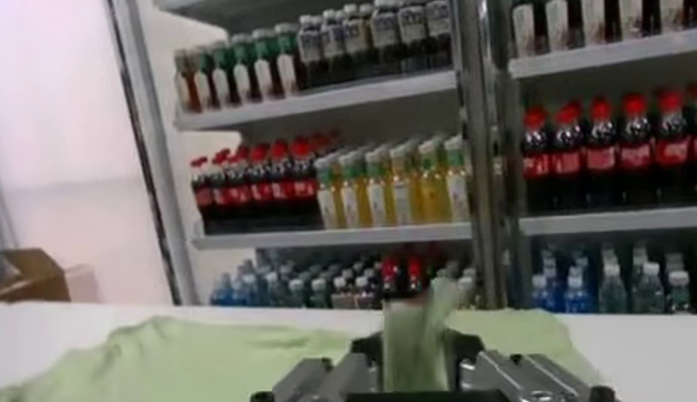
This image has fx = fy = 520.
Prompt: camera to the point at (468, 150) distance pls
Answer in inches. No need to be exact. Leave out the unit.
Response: 44

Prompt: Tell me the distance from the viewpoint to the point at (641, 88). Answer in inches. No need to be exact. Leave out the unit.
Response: 51

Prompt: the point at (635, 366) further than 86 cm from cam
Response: No

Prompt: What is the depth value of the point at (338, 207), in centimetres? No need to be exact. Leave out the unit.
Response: 141

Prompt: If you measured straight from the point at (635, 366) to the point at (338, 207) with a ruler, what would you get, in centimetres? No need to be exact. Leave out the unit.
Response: 107

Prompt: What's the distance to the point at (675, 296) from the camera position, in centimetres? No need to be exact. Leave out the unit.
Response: 103

